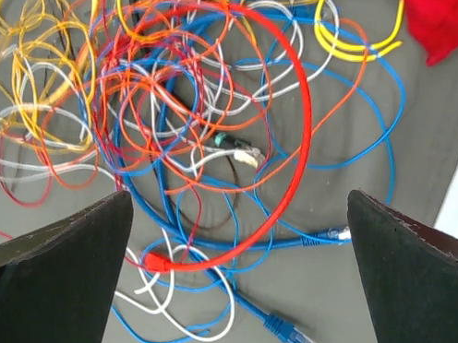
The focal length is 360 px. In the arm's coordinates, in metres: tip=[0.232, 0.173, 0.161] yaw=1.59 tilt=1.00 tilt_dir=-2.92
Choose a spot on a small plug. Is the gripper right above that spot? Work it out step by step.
Small plug: pixel (283, 330)
Going straight down, the gripper lands at: (288, 192)
Offset right in the picture ≈ -0.009 m
Offset up in the picture ≈ -0.108 m
Picture right, in the arm's axes = (cos(yaw), sin(yaw)) = (cos(1.59), sin(1.59)) = (-0.019, 1.000)
Picture up, in the arm's axes = (-sin(yaw), cos(yaw)) = (-1.000, -0.019)
Move = offset right · picture right + offset up · picture up = -0.009 · (-0.019, 1.000) + (-0.108) · (-1.000, -0.019) = (0.108, -0.007) m
Target = tip + move = (0.232, 0.173) + (0.108, -0.007) = (0.340, 0.166) m
Distance to move = √(0.108² + (-0.007)²) = 0.108 m
Lined up (within 0.02 m)? 0.108 ≥ 0.02, so no
